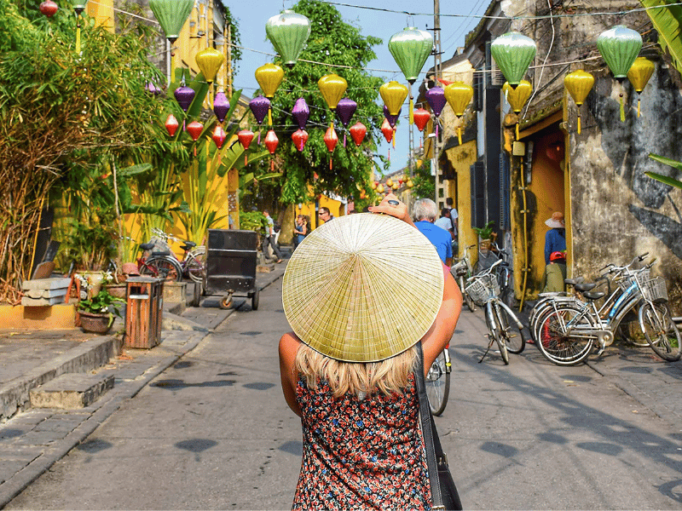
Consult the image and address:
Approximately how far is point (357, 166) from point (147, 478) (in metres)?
30.7

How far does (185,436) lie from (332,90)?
201 inches

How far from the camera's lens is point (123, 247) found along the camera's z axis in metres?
16.8

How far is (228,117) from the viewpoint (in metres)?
22.6

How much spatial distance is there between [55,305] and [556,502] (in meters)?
8.49

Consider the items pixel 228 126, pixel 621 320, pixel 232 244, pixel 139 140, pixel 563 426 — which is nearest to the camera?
pixel 563 426

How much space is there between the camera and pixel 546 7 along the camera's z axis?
13944 mm

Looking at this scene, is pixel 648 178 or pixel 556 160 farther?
pixel 556 160

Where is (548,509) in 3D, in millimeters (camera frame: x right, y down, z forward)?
(1190, 1459, 5141)

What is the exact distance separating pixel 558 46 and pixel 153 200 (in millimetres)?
9924

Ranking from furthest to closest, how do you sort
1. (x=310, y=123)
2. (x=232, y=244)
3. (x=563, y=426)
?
1. (x=310, y=123)
2. (x=232, y=244)
3. (x=563, y=426)

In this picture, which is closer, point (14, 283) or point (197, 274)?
point (14, 283)

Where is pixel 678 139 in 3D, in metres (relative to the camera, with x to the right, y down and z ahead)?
(4.55, -1.57, 12.05)

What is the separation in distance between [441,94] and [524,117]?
3817 millimetres

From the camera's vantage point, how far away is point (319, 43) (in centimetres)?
3574

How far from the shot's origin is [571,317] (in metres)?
10.7

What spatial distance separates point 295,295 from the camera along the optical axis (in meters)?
2.80

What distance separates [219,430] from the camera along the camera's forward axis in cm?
732

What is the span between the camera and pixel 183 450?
670 centimetres

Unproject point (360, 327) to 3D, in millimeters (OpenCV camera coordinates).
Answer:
(57, 213, 2677)

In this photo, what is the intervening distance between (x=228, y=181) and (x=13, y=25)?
49.6ft

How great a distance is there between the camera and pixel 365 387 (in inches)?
105

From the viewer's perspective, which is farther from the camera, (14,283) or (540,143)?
(540,143)
